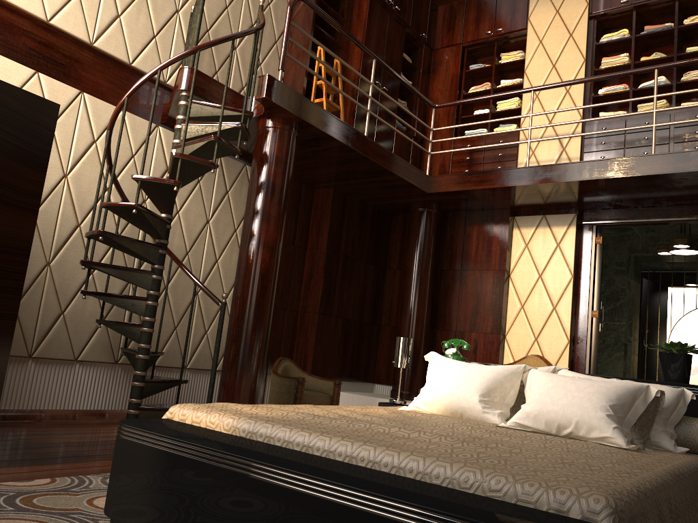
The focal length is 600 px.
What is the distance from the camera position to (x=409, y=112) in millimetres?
5466

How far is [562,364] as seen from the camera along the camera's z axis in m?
5.35

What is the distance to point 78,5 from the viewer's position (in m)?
4.01

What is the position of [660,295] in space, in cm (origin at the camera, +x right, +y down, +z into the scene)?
(347, 38, 675)

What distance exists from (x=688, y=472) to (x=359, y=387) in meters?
4.33

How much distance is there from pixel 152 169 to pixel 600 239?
12.9 ft

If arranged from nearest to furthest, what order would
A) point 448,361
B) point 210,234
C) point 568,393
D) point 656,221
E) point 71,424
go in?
point 568,393 < point 448,361 < point 71,424 < point 210,234 < point 656,221

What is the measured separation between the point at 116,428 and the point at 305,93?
3243 mm

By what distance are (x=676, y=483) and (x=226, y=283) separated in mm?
3842

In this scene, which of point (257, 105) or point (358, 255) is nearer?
point (257, 105)

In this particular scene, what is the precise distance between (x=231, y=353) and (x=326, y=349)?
5.93ft

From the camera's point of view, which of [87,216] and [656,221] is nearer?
[87,216]

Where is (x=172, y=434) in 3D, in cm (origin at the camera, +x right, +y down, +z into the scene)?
(-50, 49, 171)

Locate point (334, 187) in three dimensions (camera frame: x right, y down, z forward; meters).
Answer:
(-0.14, -0.71, 5.81)

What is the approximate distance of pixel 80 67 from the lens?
4122 mm

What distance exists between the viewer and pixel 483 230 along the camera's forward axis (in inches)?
234

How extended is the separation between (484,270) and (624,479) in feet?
14.5

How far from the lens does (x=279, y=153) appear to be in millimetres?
4218

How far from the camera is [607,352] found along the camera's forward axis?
665cm

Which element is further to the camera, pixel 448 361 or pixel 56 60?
pixel 56 60

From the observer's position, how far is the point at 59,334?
390 centimetres

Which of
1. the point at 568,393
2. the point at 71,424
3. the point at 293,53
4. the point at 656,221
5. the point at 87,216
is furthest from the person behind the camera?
the point at 293,53

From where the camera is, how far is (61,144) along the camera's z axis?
12.8 feet
